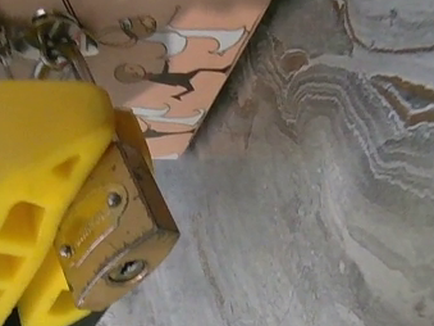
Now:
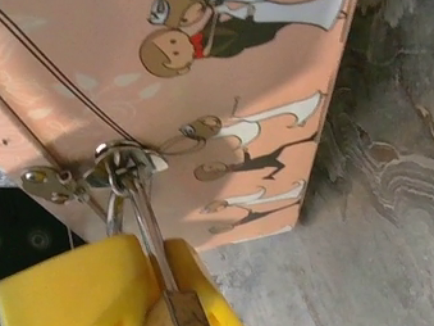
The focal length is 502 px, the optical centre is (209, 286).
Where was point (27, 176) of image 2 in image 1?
moved
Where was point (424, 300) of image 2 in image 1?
[311, 219]
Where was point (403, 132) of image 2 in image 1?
[317, 32]
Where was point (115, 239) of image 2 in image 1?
moved
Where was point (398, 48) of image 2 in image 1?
out of view
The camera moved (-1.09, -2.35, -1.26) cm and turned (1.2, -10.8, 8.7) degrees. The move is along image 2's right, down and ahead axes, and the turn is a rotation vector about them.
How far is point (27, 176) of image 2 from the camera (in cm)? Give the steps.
Match in image 1: it moved, so can't triangulate
Estimated depth ~ 12.3 cm
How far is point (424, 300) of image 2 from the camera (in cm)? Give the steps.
Match in image 1: (311, 219)
Lens distortion: small
Without the rotation = (311, 219) rotated by (-1.2, 10.8, -8.7) degrees = (402, 203)
Parallax in y = 203 - 300 = -97 px
Pixels from centre = 203 - 286 = -83 px
Depth = (focal length * move down - pixels from centre * move ahead) / parallax = (502 * (-2.35) - (-83) * (-1.26)) / (-97) = (-1179.7 - 104.58) / (-97) = -1284.28 / (-97) = 13.2 cm
